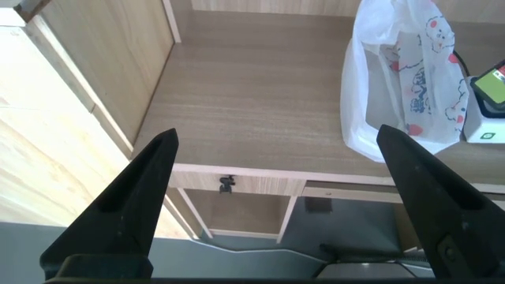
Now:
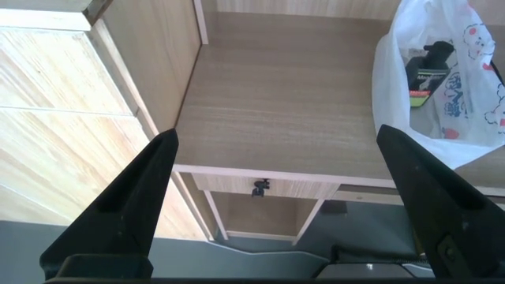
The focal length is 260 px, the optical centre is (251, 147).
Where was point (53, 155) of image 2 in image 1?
[19, 153]
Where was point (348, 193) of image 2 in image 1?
[316, 189]
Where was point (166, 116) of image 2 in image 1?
[129, 113]
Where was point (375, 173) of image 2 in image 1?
[339, 168]
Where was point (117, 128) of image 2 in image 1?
[76, 125]
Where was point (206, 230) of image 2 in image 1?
[188, 229]
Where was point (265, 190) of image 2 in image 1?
[232, 186]
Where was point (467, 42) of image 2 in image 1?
[430, 35]
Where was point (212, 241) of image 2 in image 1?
[197, 239]
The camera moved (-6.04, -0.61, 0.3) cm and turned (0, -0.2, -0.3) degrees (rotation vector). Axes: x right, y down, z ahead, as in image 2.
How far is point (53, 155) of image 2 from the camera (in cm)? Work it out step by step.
Same point in image 1: (19, 153)
Lens distortion: small
With the camera's turn undone = (19, 153) rotated by (0, 0.2, 0.3) degrees = (21, 152)
Shift in x = 21 - 53 = -32 px
Pixels from centre = 21 - 251 = -230 px
Depth = (focal length · move right - pixels from centre · move ahead) / shift = (260 · (-6.04) - (-230) · 0.3) / (-32) = (-1570.4 - (-69)) / (-32) = -1501.4 / (-32) = 46.9 cm
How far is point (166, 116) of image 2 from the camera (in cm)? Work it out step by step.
Same point in image 1: (129, 113)
Lens distortion: small
With the camera's turn undone = (129, 113) rotated by (0, 0.2, 0.3) degrees = (130, 112)
Shift in x = 130 - 166 = -36 px
Pixels from centre = 130 - 251 = -121 px
Depth = (focal length · move right - pixels from centre · move ahead) / shift = (260 · (-6.04) - (-121) · 0.3) / (-36) = (-1570.4 - (-36.3)) / (-36) = -1534.1 / (-36) = 42.6 cm
